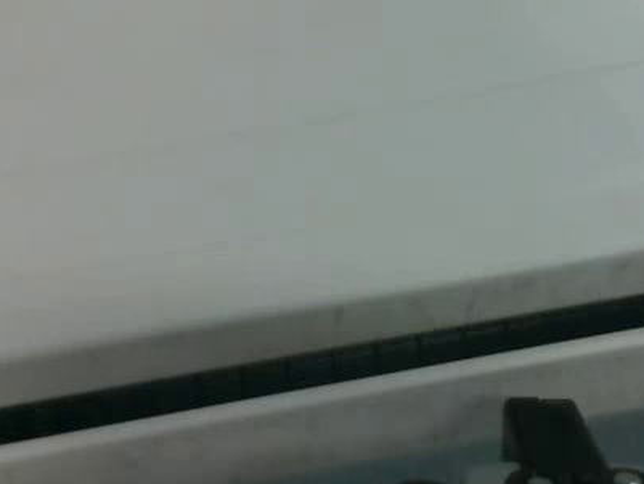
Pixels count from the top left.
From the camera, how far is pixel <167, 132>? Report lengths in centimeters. 23.0
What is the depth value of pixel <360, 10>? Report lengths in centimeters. 24.0
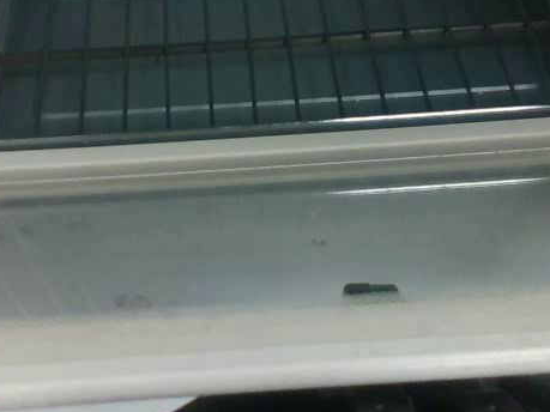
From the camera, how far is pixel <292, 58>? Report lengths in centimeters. 41.1
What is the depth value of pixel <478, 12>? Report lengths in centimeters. 43.2
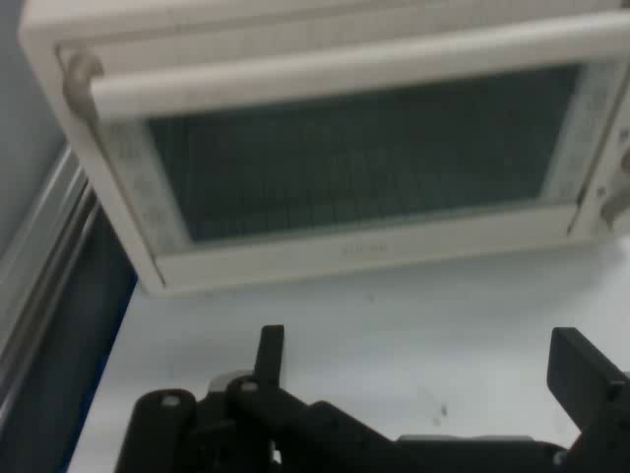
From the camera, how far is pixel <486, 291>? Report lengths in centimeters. 56.3
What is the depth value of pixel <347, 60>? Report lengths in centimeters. 33.9
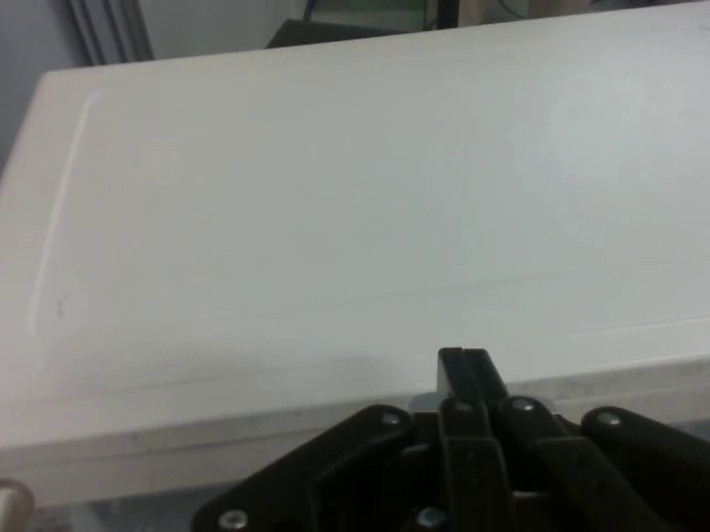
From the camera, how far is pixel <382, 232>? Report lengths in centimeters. 28.0
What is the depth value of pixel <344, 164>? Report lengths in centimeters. 31.7
